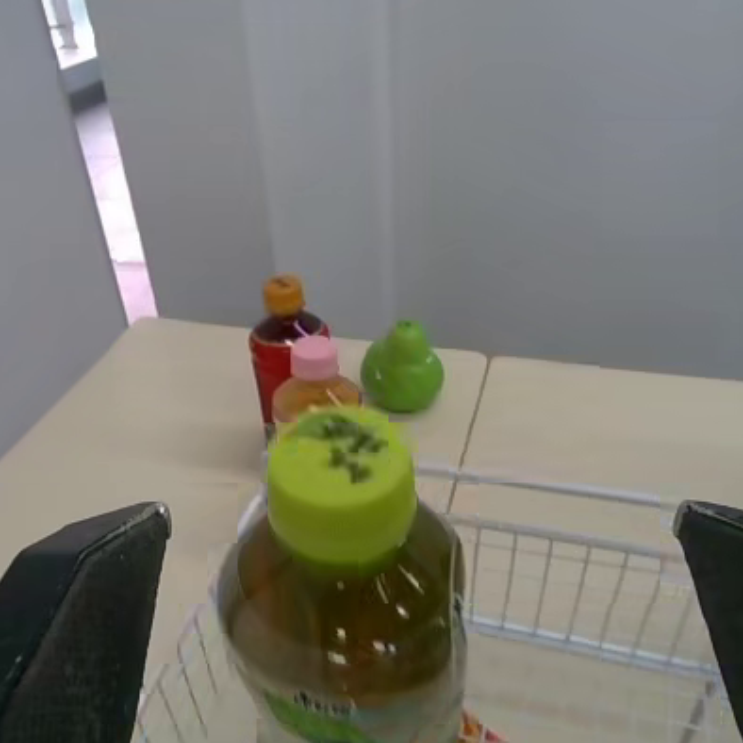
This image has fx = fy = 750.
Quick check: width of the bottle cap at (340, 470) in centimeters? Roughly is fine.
3
